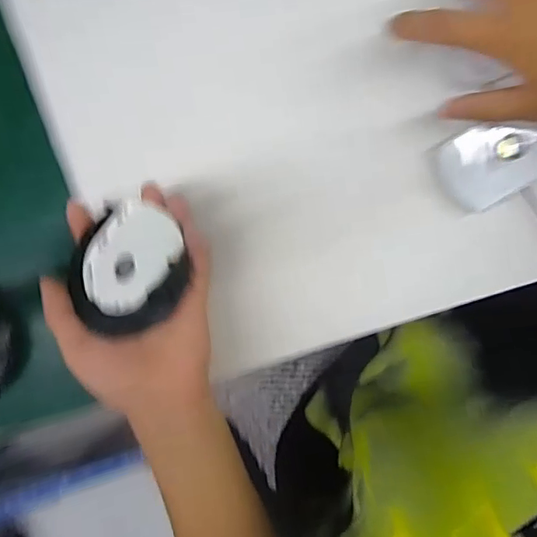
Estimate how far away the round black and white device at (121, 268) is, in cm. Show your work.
Endpoints: (132, 198), (132, 337)
Real size ≈ 9.9 cm
Apparent size = 337 - 198 = 139 px
Focal length ≈ 510 px
Distance from the camera = focal length · real size / apparent size = 510 · 9.9 / 139 = 36.3 cm
